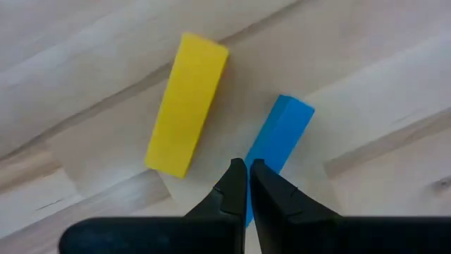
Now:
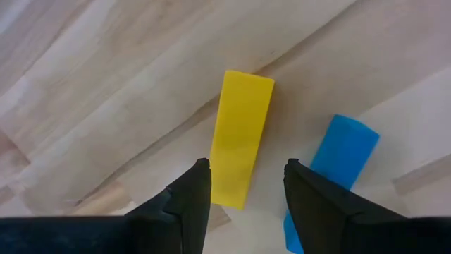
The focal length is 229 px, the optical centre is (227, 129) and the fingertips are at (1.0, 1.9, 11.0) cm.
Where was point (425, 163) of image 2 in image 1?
[356, 146]
